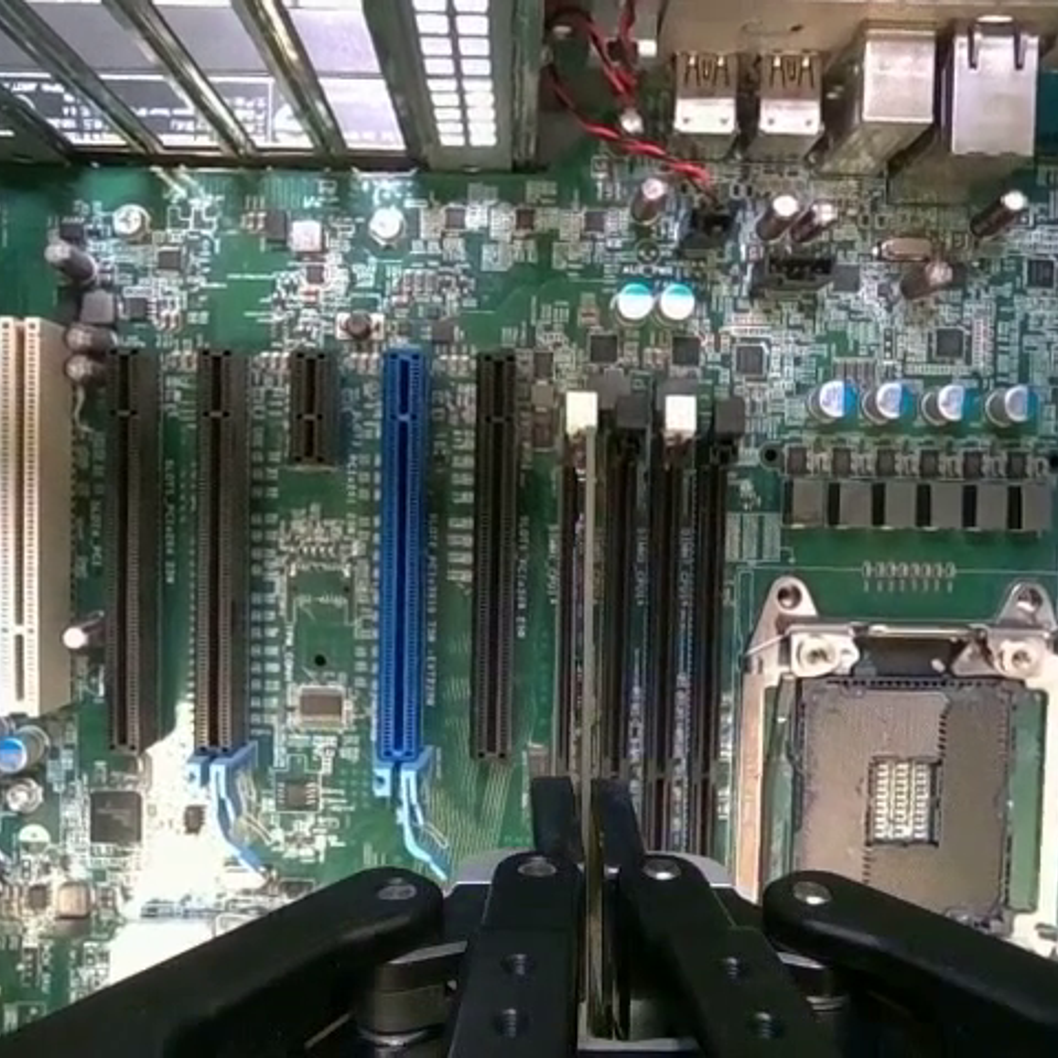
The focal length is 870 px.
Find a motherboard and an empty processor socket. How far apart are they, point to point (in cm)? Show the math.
Motherboard: at (318, 309), depth ~ 19.8 cm
Empty processor socket: at (902, 774), depth ~ 20.0 cm
Offset in the image plane ~ 17.2 cm
Depth offset = 20.0 - 19.8 = 0.2 cm
Distance = sqrt(offset in the image plane**2 + depth offset**2) = sqrt(17.2**2 + 0.2**2) = 17.2 cm
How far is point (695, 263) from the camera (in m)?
0.198
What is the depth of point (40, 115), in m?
0.177
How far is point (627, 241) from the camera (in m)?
0.198
